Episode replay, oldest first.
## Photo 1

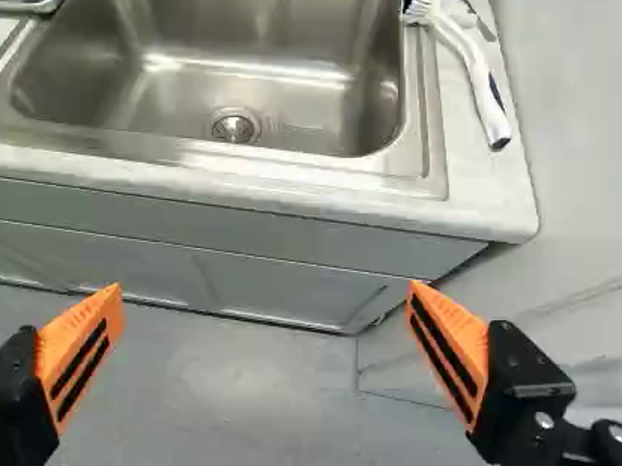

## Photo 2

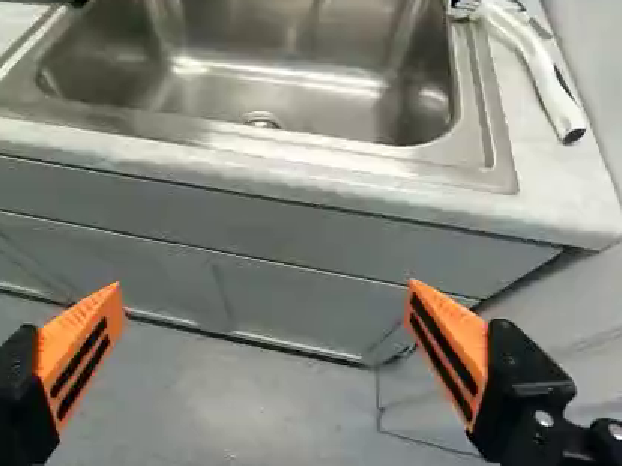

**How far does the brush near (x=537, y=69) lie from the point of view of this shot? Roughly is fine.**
45 cm

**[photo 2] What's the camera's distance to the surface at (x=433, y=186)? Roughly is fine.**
37 cm

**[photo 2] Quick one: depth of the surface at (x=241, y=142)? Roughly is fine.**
37 cm

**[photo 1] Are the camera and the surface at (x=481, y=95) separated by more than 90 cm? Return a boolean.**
False

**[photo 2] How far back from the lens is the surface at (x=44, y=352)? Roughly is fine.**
12 cm

